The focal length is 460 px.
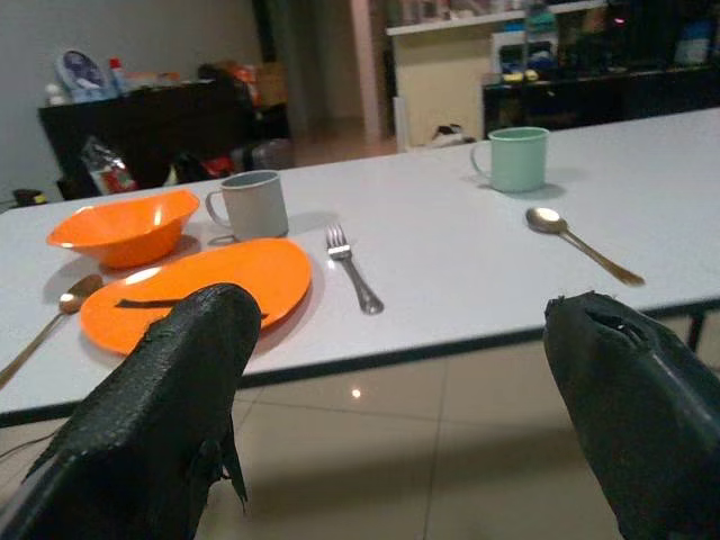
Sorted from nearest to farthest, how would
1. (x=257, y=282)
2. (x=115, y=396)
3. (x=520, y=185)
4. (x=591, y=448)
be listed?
(x=115, y=396)
(x=591, y=448)
(x=257, y=282)
(x=520, y=185)

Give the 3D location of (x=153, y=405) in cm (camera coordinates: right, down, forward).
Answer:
(-2.8, 1.8, 6.0)

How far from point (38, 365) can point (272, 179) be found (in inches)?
12.26

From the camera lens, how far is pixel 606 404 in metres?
0.076

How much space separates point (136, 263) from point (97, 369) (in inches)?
8.41

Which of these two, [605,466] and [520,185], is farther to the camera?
[520,185]

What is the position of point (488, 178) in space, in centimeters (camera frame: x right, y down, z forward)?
(20.1, -14.9, 72.6)

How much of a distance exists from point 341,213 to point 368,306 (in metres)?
0.266

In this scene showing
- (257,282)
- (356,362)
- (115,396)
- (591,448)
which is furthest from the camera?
(257,282)

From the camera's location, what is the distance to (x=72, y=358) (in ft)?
1.307

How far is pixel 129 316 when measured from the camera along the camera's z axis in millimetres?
433

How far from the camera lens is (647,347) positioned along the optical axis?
71 millimetres

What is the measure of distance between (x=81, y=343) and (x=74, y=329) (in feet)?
0.121

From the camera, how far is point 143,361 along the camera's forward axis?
0.221 ft

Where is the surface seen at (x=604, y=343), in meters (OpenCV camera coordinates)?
(0.041, 0.012, 0.077)

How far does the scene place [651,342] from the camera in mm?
71

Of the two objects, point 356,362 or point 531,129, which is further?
point 531,129

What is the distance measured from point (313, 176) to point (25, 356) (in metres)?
0.575

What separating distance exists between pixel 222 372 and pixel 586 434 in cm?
6.7

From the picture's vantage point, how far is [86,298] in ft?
1.573

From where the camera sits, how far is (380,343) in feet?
1.200

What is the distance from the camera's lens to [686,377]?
0.210 ft

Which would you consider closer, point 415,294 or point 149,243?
point 415,294
